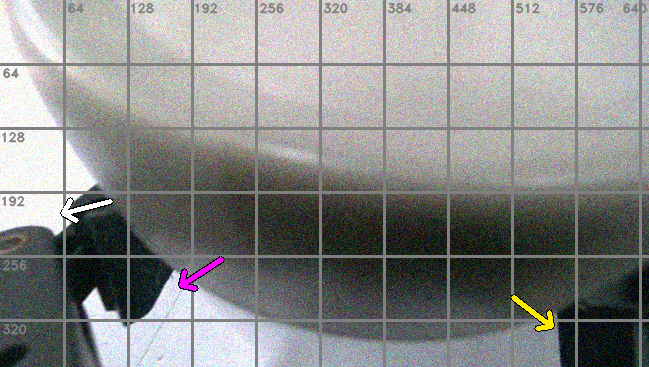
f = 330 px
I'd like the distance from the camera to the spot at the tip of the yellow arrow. approx. 18.1 centimetres
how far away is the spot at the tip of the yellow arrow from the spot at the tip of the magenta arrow approx. 20.6 centimetres
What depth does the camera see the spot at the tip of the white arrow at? approx. 20.7 centimetres
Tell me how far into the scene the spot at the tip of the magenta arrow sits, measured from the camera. approx. 18.6 centimetres
